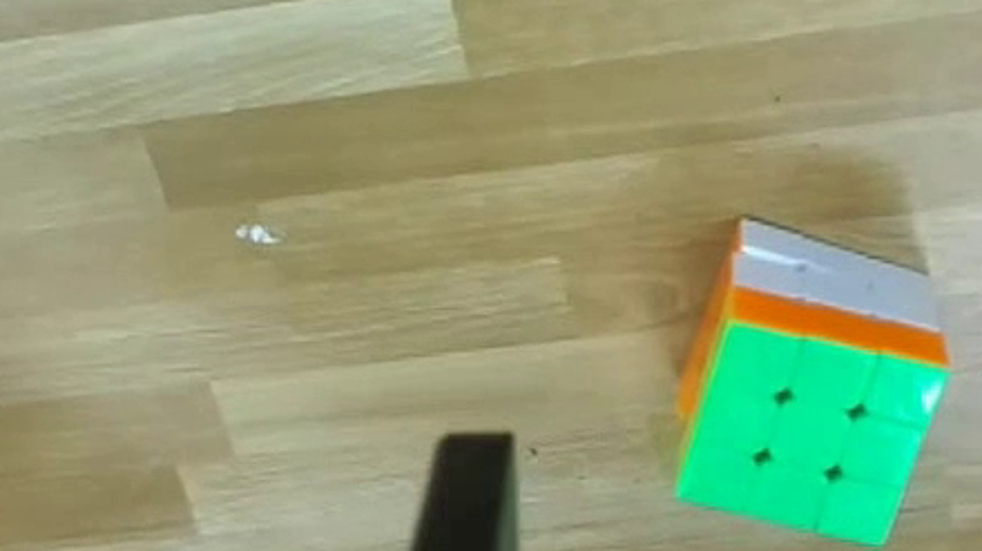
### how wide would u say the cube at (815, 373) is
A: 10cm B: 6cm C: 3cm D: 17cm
B

